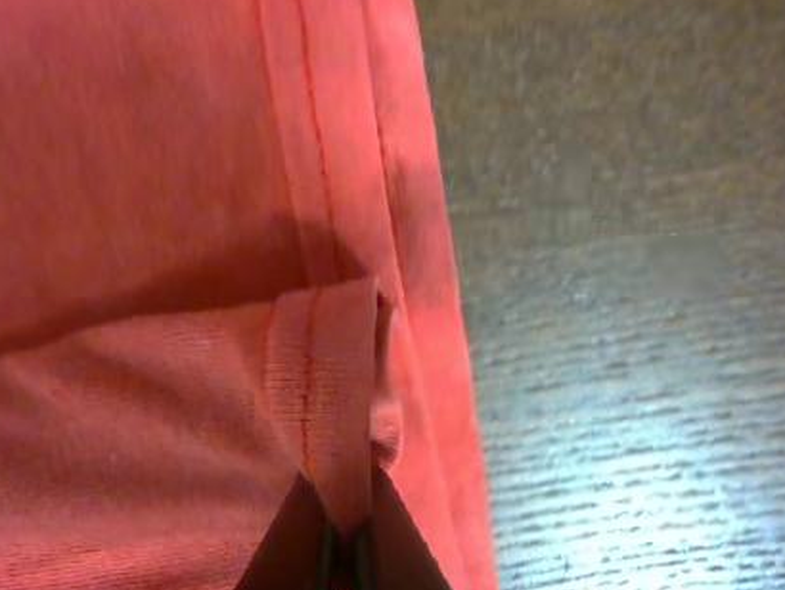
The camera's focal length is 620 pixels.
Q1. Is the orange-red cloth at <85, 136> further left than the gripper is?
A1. yes

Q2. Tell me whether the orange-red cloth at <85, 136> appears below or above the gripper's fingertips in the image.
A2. above

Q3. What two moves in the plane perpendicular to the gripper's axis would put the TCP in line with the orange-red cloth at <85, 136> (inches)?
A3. 1.7 inches left, 1.9 inches up

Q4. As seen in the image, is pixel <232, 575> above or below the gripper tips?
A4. below

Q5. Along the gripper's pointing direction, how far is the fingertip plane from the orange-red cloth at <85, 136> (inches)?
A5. ~1.4 inches

